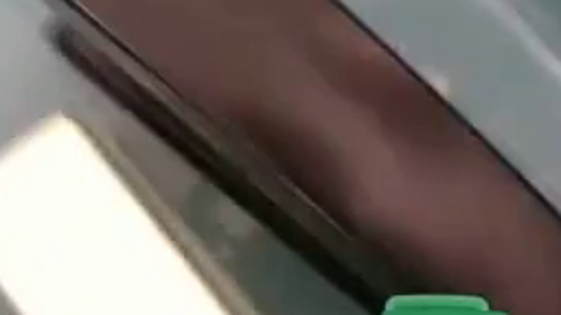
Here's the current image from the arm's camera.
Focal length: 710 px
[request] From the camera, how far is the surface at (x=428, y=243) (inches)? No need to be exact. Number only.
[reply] 5
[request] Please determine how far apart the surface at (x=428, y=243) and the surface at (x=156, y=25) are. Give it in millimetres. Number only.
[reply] 57
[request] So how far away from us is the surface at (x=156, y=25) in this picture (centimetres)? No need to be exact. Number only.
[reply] 12
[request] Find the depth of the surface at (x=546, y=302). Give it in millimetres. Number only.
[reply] 124
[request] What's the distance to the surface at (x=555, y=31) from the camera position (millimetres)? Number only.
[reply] 178
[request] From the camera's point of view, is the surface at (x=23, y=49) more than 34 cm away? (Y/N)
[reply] N
